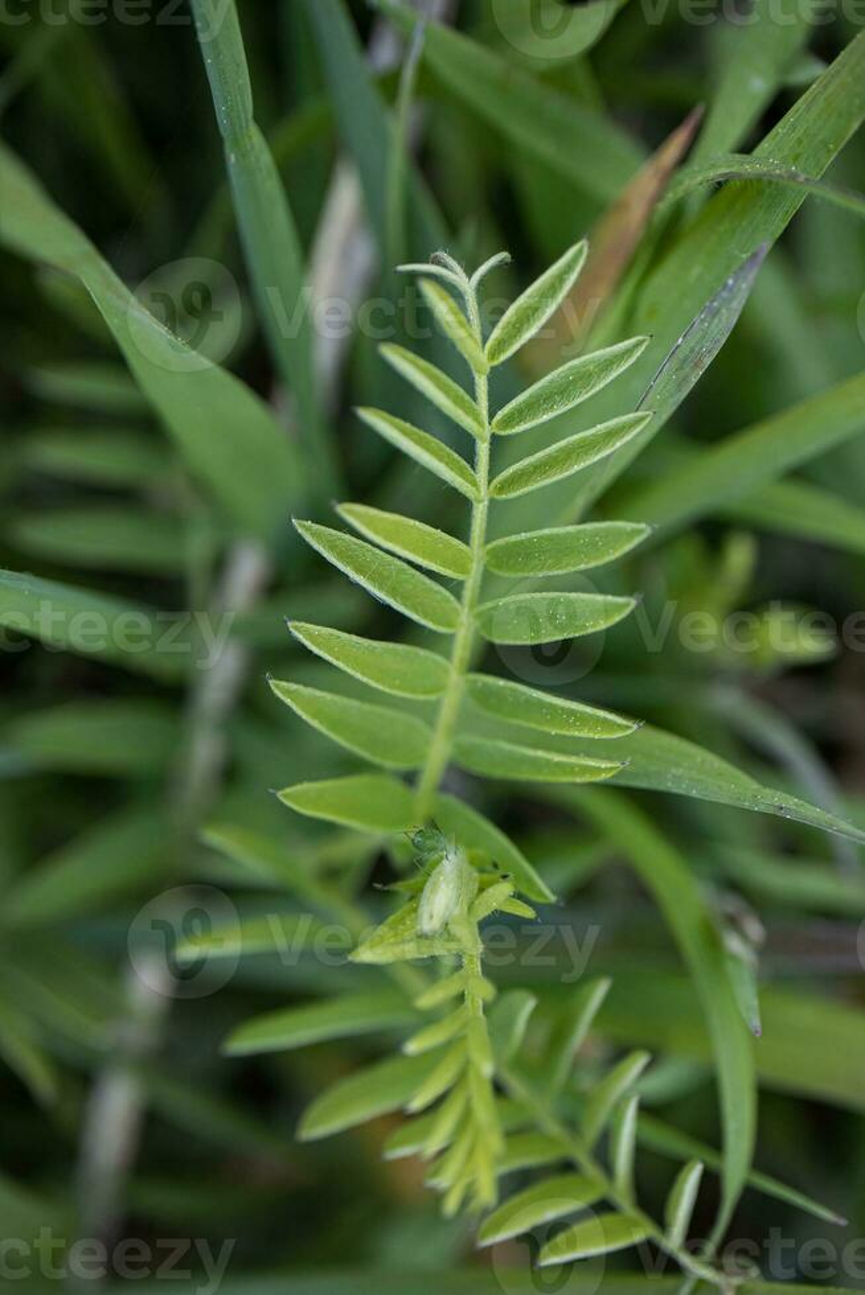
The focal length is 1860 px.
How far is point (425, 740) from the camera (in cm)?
18.2
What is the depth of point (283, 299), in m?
0.20
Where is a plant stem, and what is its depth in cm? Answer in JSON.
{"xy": [468, 597], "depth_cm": 16.5}
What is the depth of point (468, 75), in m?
0.21
